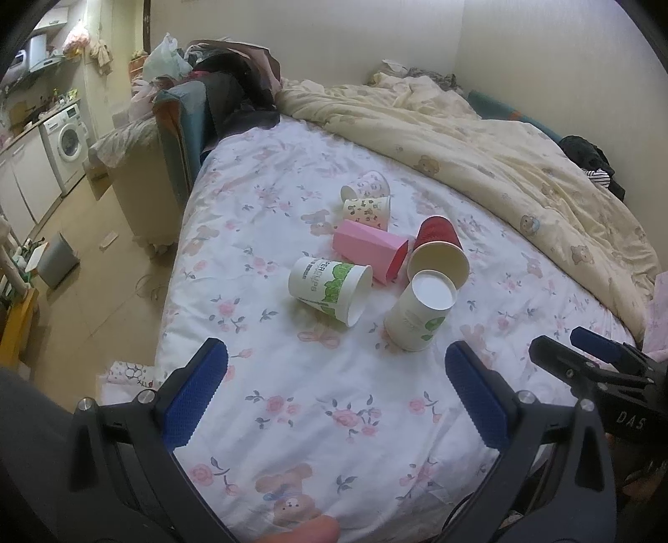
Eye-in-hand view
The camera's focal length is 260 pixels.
the pink cup seen at 370,249 vs the cream duvet seen at 501,138 nearer: the pink cup
the cream duvet seen at 501,138 distance from the floral bed sheet seen at 292,401: 104.9 centimetres
depth at the spot at pixel 250,59: 89.9 centimetres
depth at the floral bed sheet seen at 292,401: 22.6 centimetres
viewer distance to the chair seen at 196,121: 45.0 centimetres
line length the chair seen at 196,121 to the red cup seen at 439,253: 56.1 centimetres
